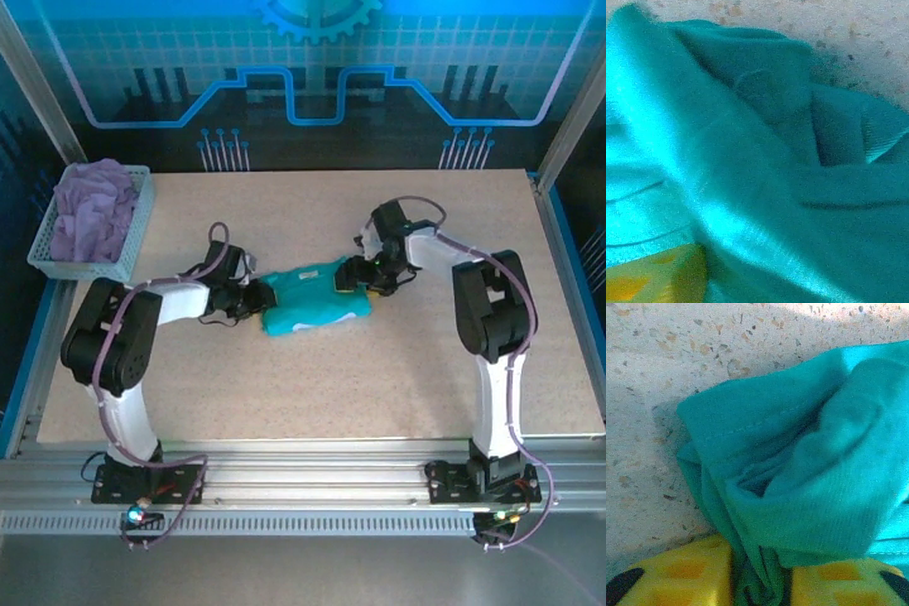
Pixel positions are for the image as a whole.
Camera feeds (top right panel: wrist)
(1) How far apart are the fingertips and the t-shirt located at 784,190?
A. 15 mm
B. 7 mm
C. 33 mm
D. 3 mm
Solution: C. 33 mm
